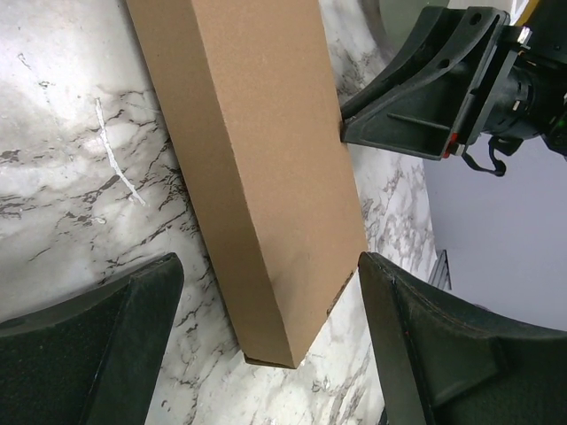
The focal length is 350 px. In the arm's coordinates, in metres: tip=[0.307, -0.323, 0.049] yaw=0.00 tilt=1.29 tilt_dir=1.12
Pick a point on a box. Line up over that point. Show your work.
Box: pixel (241, 73)
Where the gripper would land: (269, 260)
Offset right in the image ≈ -0.026 m
Offset up in the image ≈ 0.072 m
Image right, in the arm's axes = (cos(yaw), sin(yaw)) = (cos(0.00), sin(0.00)) = (1.000, 0.000)
Image up, in the arm's axes = (-sin(yaw), cos(yaw)) = (0.000, 1.000)
Move = offset right · image right + offset up · image up = -0.026 · (1.000, 0.000) + 0.072 · (0.000, 1.000) = (-0.026, 0.072) m
Goal = tip + move = (0.307, -0.323) + (-0.026, 0.072) = (0.281, -0.251) m
Length of the move = √((-0.026)² + 0.072²) = 0.077 m
Lined up already (within 0.02 m)? 0.077 ≥ 0.02, so no
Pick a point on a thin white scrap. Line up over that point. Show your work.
Thin white scrap: pixel (97, 101)
Where the gripper would land: (269, 260)
Offset right in the image ≈ -0.061 m
Offset up in the image ≈ 0.057 m
Image right, in the arm's axes = (cos(yaw), sin(yaw)) = (cos(0.00), sin(0.00)) = (1.000, 0.000)
Image up, in the arm's axes = (-sin(yaw), cos(yaw)) = (0.000, 1.000)
Move = offset right · image right + offset up · image up = -0.061 · (1.000, 0.000) + 0.057 · (0.000, 1.000) = (-0.061, 0.057) m
Goal = tip + move = (0.307, -0.323) + (-0.061, 0.057) = (0.246, -0.266) m
Length of the move = √((-0.061)² + 0.057²) = 0.083 m
Lined up already (within 0.02 m)? 0.083 ≥ 0.02, so no
